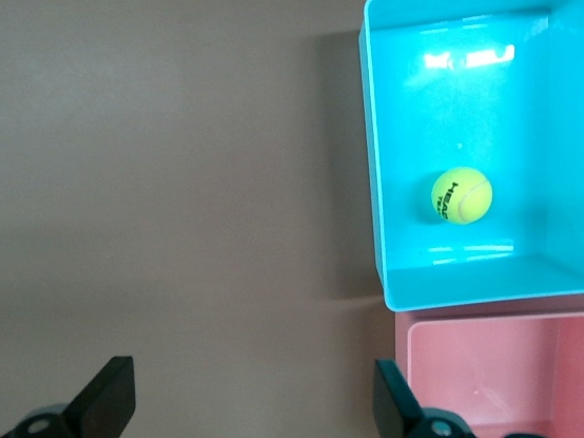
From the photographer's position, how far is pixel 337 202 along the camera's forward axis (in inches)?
20.33

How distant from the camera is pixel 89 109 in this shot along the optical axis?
49.2 cm

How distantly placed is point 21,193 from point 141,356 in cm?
26.8

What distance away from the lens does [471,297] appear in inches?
17.38

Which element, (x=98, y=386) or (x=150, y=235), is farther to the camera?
(x=150, y=235)

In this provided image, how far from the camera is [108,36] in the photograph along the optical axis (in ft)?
1.557

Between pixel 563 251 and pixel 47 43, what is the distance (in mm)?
665

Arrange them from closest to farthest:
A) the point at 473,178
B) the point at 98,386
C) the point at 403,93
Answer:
the point at 98,386, the point at 473,178, the point at 403,93

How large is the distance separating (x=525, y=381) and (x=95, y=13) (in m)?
0.733

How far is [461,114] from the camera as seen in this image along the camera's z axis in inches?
19.50

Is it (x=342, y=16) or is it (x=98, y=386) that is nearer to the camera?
(x=98, y=386)

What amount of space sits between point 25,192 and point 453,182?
0.528m

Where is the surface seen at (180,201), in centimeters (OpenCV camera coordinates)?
(-14.1, -2.3, 51.6)

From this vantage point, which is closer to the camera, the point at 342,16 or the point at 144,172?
the point at 342,16

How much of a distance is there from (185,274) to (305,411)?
26.1cm

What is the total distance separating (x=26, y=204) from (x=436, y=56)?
0.543 meters

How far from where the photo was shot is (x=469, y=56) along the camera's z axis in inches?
18.92

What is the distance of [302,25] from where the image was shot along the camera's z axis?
0.472 meters

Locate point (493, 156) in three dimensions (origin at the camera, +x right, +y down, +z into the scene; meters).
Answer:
(0.249, -0.077, 0.506)

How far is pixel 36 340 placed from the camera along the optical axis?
0.558 m

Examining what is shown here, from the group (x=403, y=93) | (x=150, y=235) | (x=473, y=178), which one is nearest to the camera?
(x=473, y=178)

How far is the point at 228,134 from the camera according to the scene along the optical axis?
49.9 cm

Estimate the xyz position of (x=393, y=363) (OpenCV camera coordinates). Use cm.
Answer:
(3.5, 5.0, 14.1)
